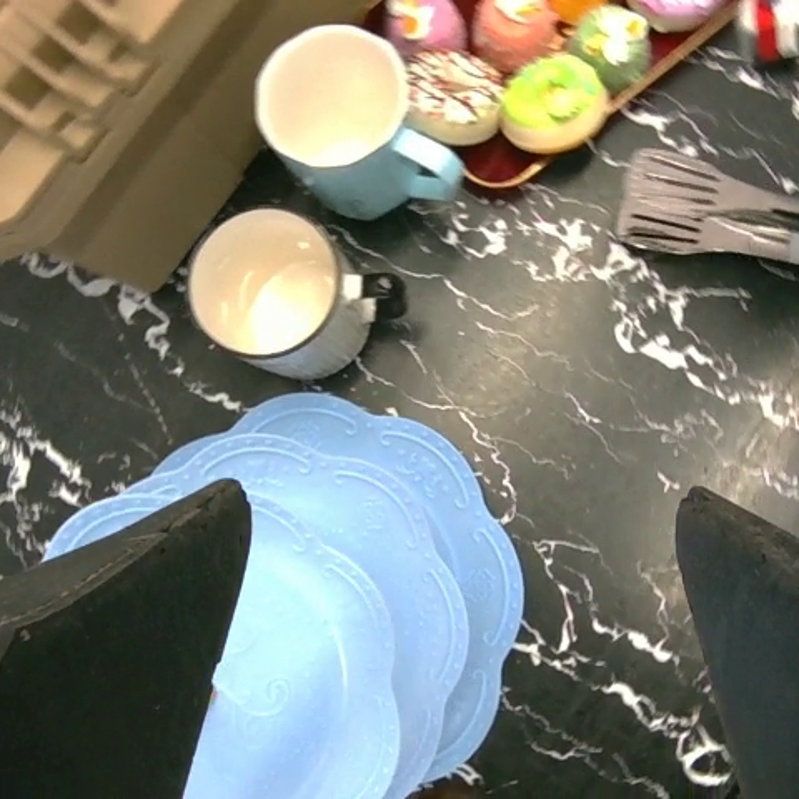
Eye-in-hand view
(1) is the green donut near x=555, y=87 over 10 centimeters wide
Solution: no
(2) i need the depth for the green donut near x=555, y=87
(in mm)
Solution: 452 millimeters
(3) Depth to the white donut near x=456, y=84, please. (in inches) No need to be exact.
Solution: 18 inches
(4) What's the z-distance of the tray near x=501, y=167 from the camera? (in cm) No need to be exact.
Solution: 49 centimeters
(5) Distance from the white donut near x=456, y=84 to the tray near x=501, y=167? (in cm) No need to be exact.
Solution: 6 centimeters
